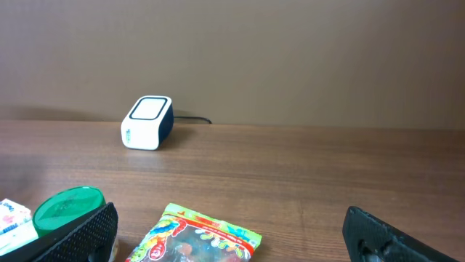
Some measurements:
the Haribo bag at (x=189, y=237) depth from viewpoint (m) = 0.264
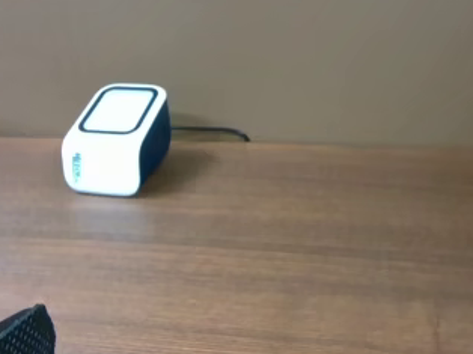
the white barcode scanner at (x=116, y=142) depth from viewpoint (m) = 0.502
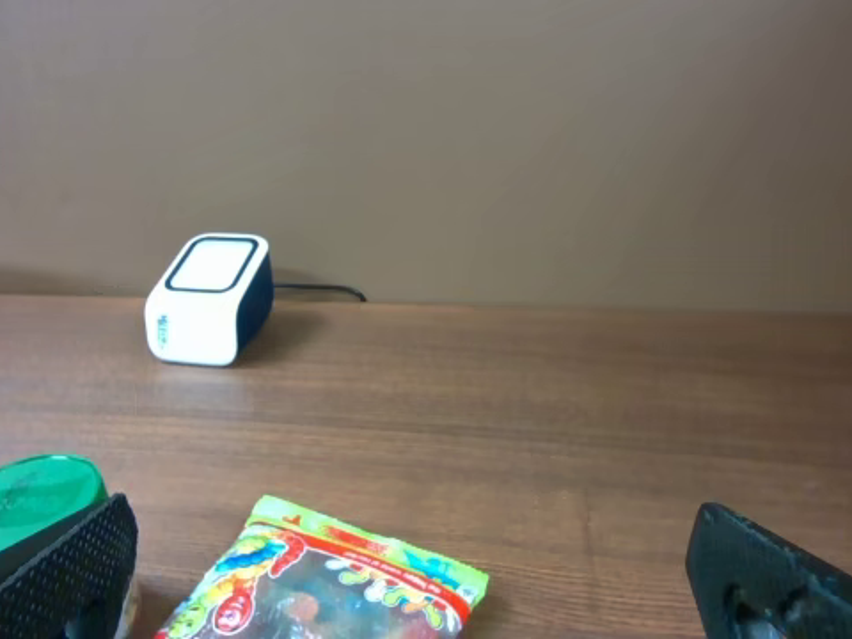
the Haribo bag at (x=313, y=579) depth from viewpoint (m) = 0.264
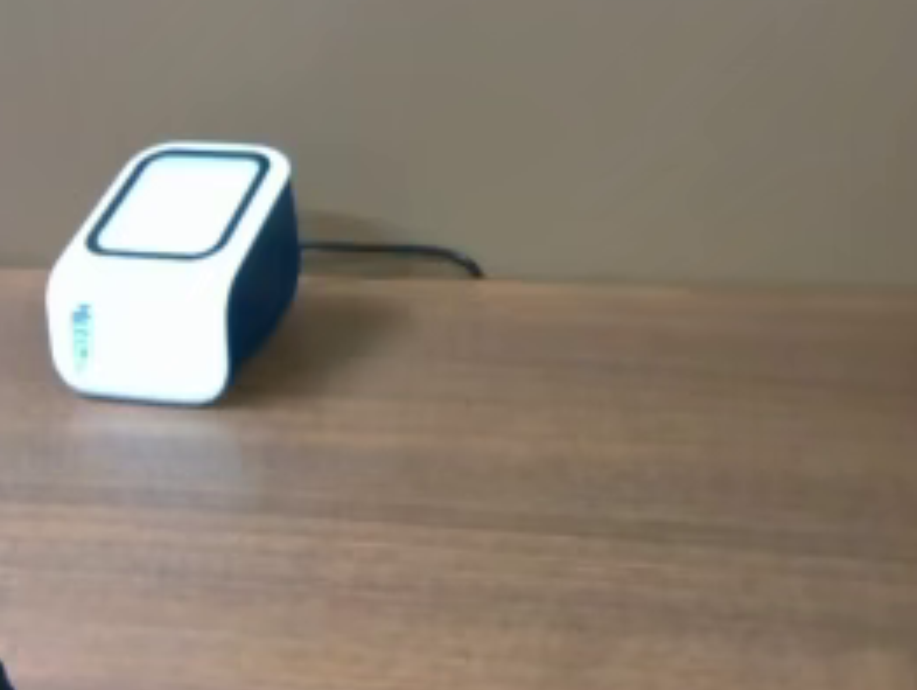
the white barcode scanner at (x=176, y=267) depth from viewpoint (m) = 0.507
